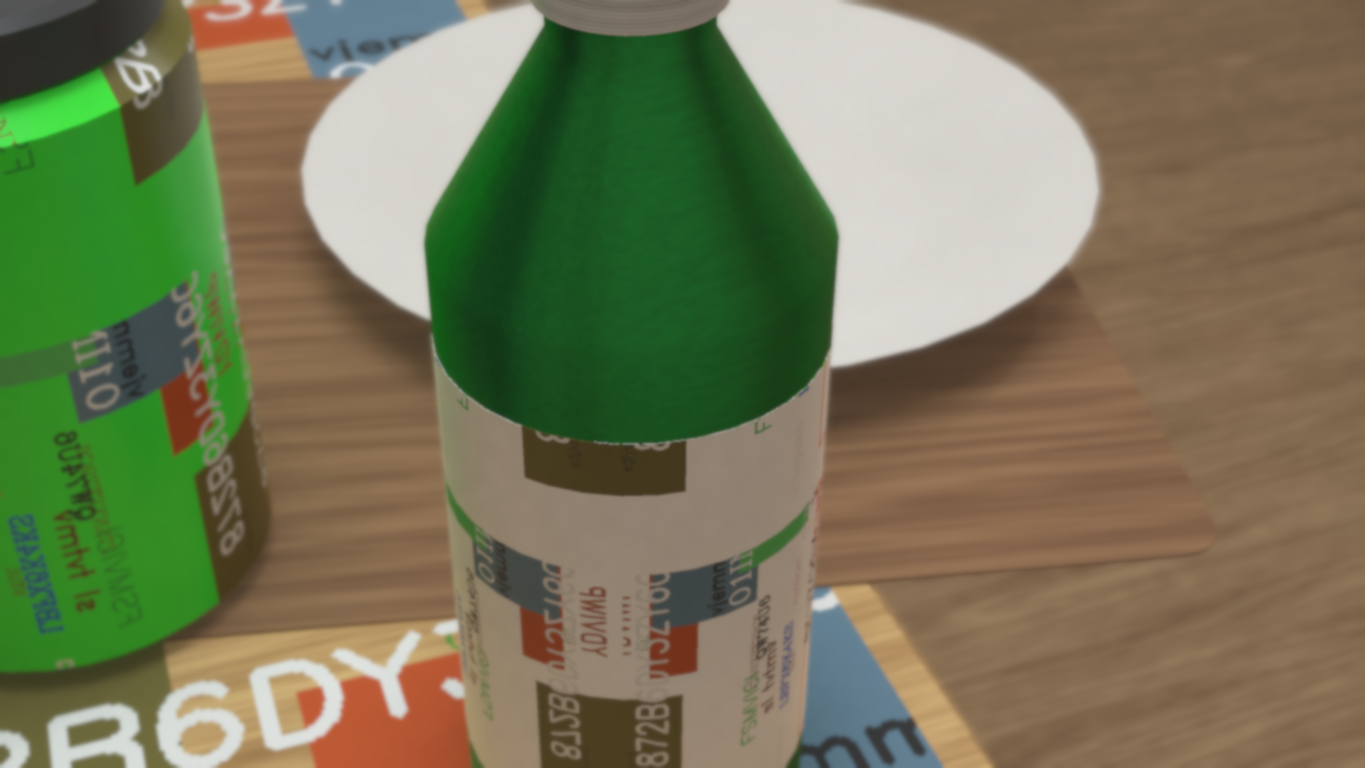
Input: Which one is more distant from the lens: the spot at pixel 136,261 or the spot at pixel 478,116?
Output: the spot at pixel 478,116
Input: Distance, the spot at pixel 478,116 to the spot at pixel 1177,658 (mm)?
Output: 925 millimeters
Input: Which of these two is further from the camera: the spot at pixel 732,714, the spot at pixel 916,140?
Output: the spot at pixel 916,140
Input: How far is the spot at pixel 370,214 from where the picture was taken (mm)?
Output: 490 millimeters
